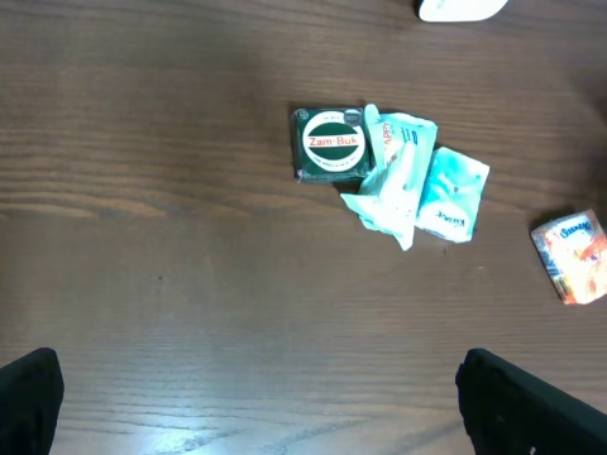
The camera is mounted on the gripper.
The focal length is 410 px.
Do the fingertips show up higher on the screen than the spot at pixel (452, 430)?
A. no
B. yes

B

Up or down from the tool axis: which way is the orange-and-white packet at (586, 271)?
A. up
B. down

B

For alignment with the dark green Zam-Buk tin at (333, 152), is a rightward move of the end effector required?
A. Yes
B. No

A

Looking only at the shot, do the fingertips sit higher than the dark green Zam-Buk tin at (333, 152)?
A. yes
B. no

B

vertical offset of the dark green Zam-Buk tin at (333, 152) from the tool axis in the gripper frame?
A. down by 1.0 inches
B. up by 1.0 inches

A

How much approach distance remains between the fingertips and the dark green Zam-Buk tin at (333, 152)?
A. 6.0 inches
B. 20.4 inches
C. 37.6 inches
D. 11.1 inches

D

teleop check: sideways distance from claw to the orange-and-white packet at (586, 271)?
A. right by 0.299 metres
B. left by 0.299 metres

A

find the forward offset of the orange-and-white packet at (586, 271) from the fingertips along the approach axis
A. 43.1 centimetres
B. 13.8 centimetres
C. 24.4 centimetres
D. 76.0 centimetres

C

